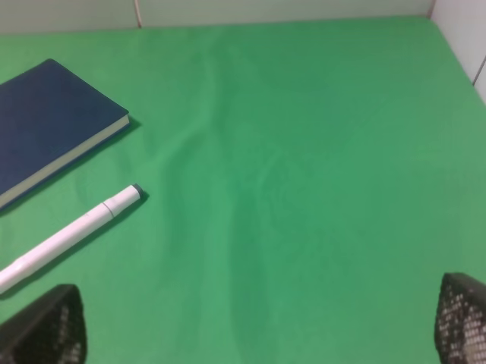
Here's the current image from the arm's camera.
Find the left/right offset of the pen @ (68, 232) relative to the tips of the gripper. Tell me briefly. Laterally, the pen @ (68, 232) lies away from the gripper tips by 0.156 metres to the left.
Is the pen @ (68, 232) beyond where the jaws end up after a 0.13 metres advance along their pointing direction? Yes
